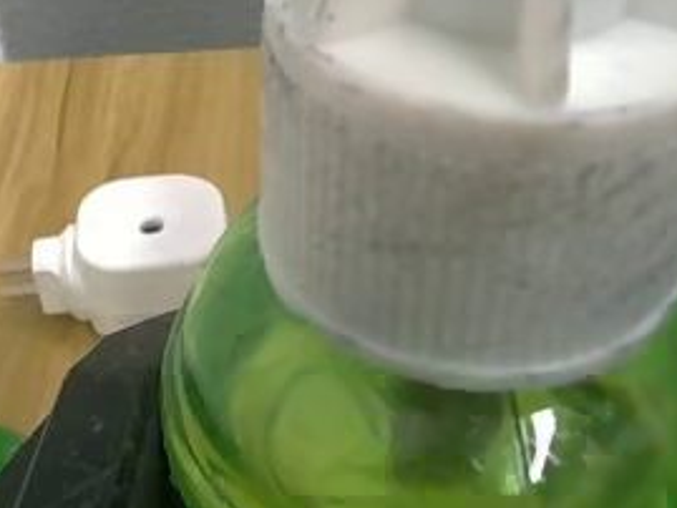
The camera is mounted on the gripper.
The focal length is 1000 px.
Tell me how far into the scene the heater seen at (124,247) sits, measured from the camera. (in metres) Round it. 0.34 metres.
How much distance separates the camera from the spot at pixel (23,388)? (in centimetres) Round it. 34 centimetres.
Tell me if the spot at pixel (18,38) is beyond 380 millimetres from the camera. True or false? True.
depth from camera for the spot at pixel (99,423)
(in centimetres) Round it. 7 centimetres.
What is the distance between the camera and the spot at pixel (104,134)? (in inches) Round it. 18 inches.
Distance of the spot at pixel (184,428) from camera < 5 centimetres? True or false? False.
